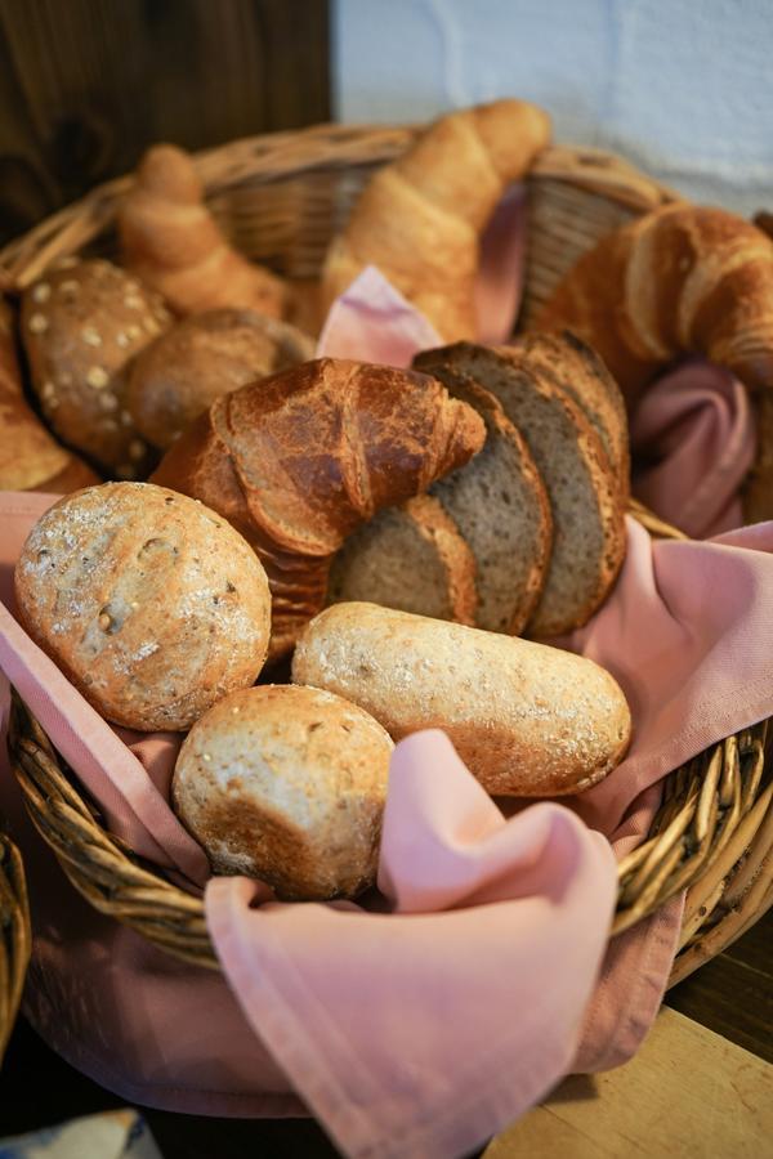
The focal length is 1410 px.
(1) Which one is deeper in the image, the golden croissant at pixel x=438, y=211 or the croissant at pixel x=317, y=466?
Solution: golden croissant
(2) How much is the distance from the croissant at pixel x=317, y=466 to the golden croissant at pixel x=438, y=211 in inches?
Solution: 8.9
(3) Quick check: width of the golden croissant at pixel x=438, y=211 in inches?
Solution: 2.3
